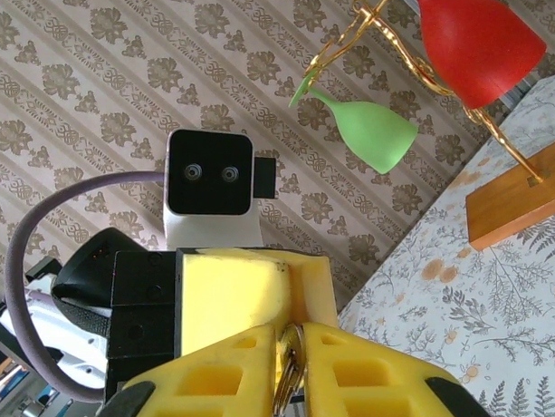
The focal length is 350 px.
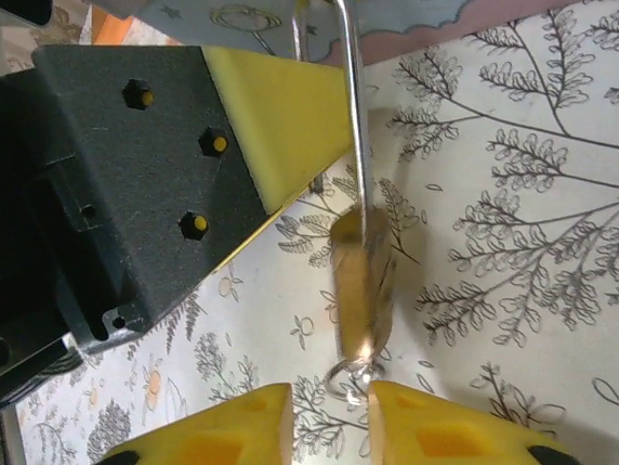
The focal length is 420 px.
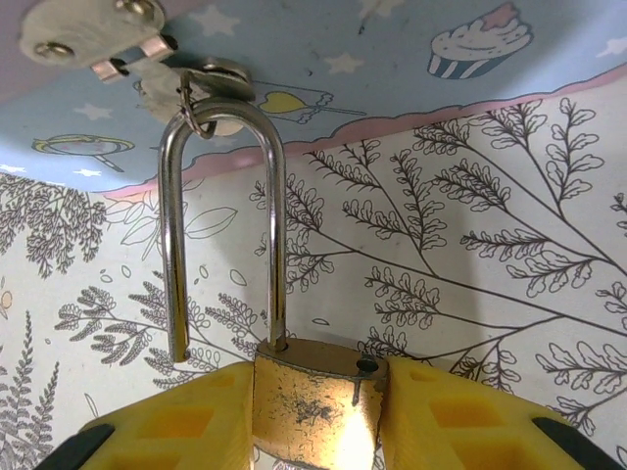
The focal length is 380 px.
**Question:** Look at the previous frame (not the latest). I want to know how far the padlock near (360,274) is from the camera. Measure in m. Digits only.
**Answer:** 0.091

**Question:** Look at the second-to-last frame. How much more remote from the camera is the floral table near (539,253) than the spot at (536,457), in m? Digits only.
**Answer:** 0.028

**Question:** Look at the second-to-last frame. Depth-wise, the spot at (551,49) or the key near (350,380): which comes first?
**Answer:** spot at (551,49)

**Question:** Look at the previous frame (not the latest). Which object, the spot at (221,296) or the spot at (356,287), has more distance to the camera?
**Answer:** spot at (221,296)

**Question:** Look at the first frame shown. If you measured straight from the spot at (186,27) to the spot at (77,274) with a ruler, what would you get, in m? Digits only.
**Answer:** 0.630

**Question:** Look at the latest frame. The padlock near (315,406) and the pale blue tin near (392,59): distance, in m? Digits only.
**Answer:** 0.072

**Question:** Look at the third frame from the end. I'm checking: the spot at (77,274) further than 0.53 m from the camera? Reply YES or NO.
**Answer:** NO

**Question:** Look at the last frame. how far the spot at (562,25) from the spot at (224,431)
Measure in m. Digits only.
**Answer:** 0.090

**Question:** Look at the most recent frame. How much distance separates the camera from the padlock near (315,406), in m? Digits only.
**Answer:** 0.082

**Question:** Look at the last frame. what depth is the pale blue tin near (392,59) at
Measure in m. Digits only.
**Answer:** 0.072

